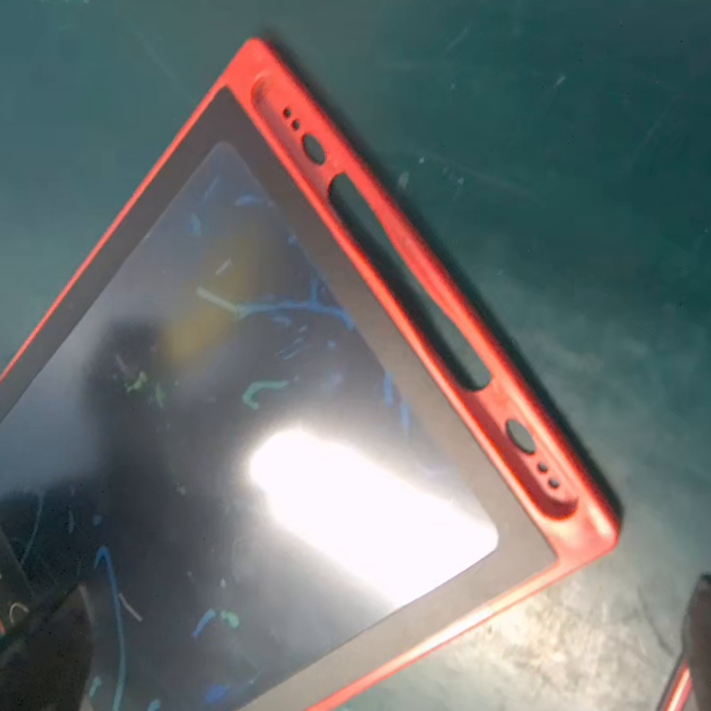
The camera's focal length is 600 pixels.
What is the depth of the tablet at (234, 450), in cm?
16.8
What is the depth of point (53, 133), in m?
0.20
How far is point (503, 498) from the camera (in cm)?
14.4
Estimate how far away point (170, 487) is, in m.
0.19
